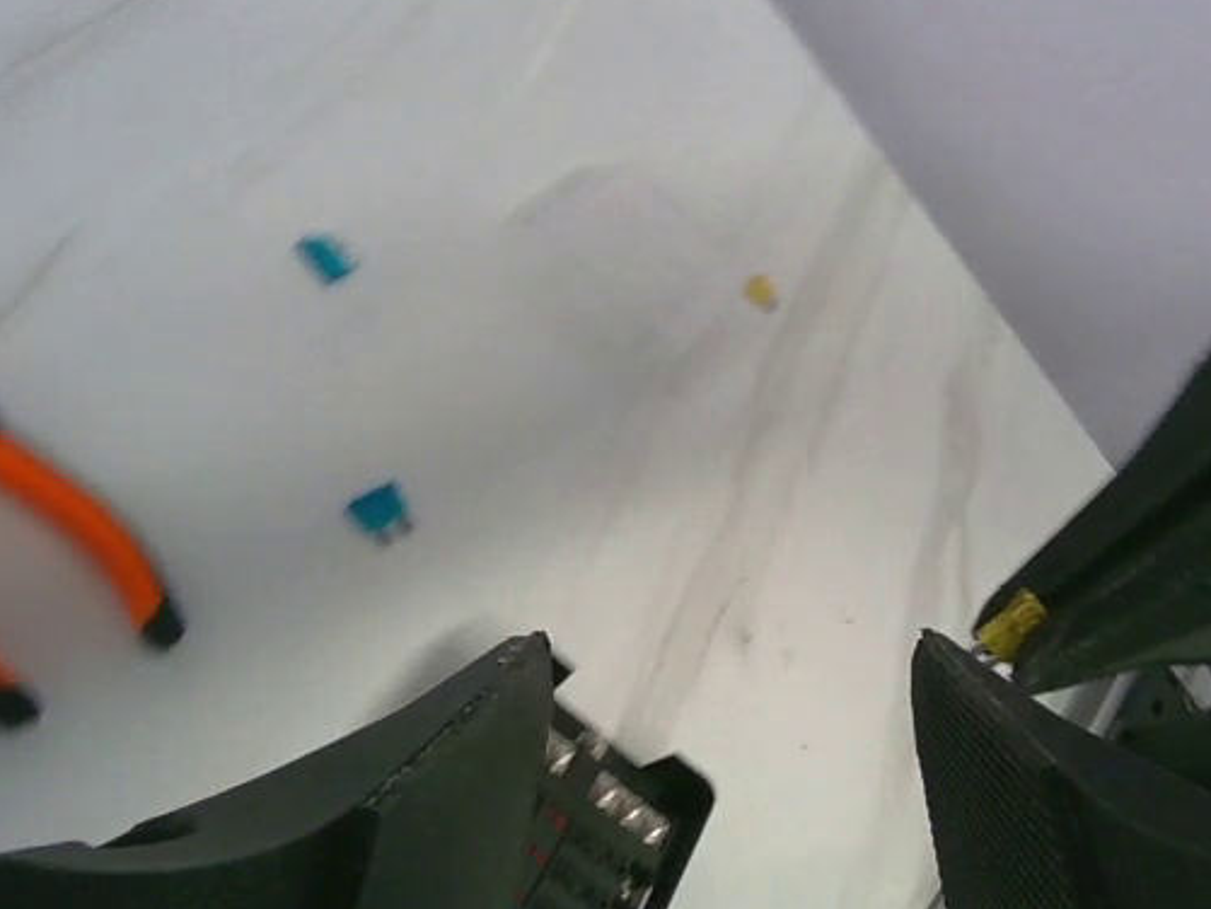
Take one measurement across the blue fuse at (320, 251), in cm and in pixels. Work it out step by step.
Real size ~ 2.2 cm
Endpoints: (305, 236), (346, 277)
Apparent size = sqrt((346 - 305)**2 + (277 - 236)**2) = 58 px
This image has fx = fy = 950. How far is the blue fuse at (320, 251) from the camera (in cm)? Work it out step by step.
Distance = focal length * real size / apparent size = 950 * 2.2 / 58 = 36.0 cm
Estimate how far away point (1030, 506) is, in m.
0.595
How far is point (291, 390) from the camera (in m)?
0.326
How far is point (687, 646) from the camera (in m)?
0.380
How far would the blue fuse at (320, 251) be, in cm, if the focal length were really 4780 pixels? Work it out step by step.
Distance = focal length * real size / apparent size = 4780 * 2.2 / 58 = 181.3 cm
